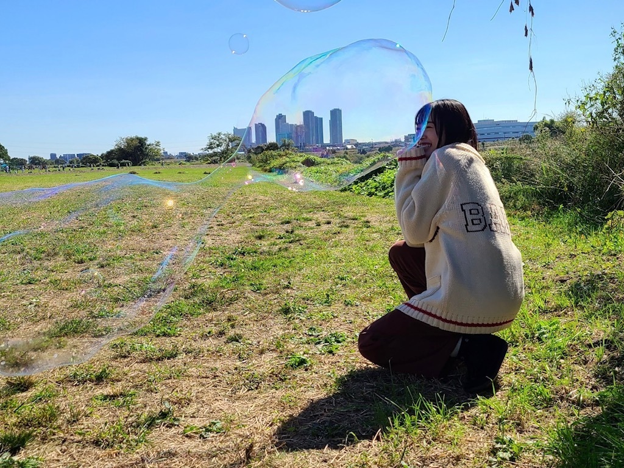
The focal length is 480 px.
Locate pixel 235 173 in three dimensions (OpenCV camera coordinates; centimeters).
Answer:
(-65, -51, 403)

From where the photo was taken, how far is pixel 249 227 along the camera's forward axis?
908cm

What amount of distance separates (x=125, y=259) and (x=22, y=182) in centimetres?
2353

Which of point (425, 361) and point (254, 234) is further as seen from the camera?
point (254, 234)

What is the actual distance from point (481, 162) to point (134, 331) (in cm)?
267

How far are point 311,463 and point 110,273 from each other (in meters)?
3.06

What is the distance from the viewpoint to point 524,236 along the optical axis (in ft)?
22.0

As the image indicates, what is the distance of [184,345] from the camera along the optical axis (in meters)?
3.69

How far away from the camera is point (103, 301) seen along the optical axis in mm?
4164

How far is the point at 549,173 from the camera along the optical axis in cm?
844

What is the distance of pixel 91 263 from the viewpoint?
5.89m

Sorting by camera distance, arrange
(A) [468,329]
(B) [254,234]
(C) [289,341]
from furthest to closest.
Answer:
(B) [254,234]
(C) [289,341]
(A) [468,329]

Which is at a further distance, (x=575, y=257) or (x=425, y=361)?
(x=575, y=257)

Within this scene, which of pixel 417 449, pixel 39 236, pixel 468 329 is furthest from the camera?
pixel 39 236

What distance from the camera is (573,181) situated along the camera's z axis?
308 inches

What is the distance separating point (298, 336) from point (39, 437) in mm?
1882

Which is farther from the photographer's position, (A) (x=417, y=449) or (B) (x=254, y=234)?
(B) (x=254, y=234)

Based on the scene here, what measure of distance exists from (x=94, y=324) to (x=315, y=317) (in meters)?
1.78

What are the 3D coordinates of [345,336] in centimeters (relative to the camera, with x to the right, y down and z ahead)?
(26, 79, 374)

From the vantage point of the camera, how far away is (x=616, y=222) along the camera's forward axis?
20.5ft

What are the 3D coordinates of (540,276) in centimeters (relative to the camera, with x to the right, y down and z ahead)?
(221, 41, 483)

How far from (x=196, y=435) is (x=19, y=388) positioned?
1386 mm

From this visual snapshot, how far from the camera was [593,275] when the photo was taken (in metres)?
4.57
